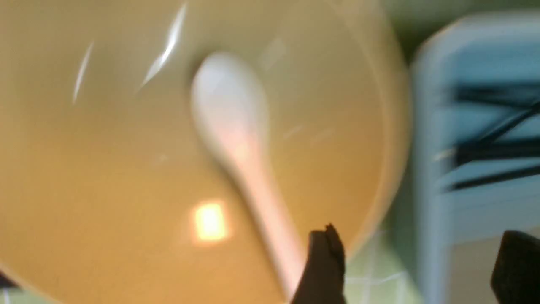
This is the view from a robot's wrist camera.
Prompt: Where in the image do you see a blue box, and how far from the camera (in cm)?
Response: <434, 169>, 22.2 centimetres

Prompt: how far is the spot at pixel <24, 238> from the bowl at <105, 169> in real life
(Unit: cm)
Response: 5.7 centimetres or so.

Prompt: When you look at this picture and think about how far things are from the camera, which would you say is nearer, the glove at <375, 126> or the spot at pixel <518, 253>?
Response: I don't see any glove in this image.

